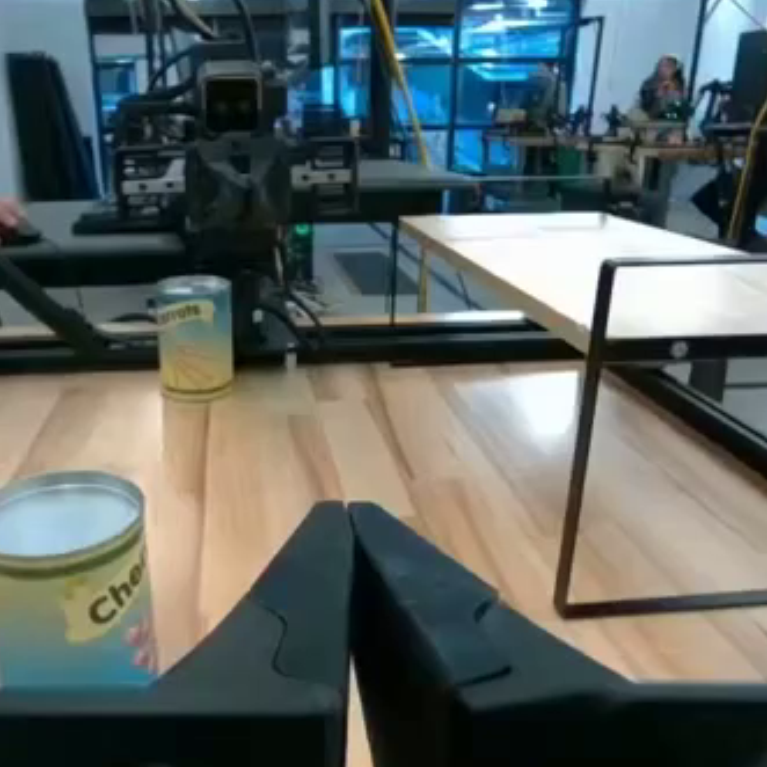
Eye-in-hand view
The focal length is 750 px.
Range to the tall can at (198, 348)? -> 65.1 cm
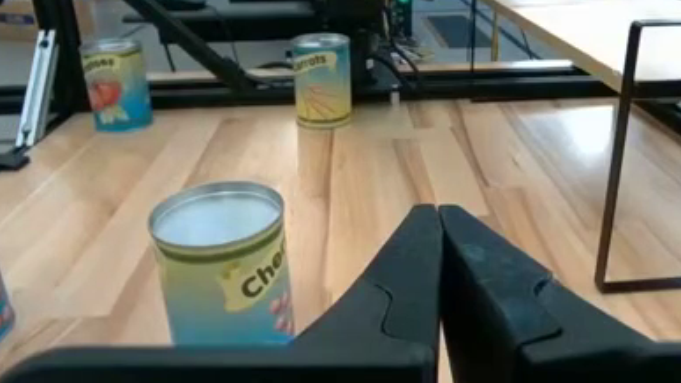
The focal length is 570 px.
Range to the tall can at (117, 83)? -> 64.4 cm
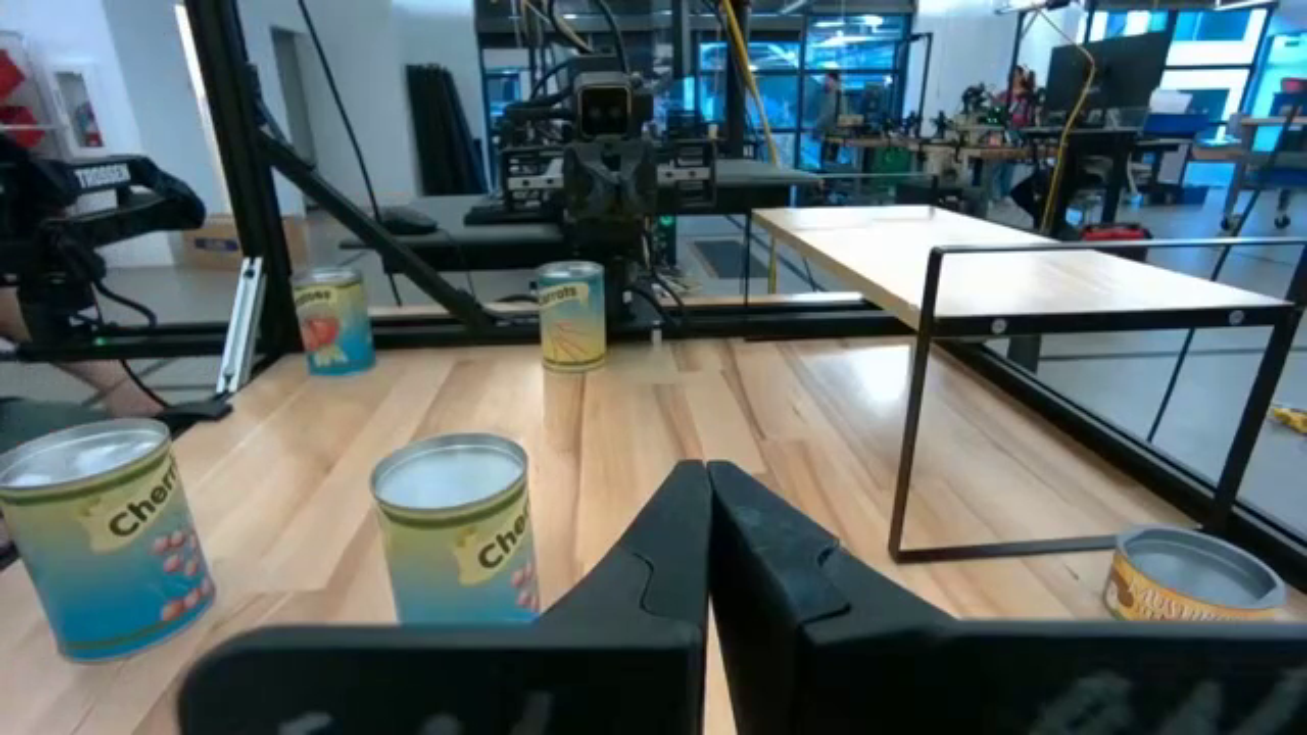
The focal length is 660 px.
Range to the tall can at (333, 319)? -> 64.4 cm
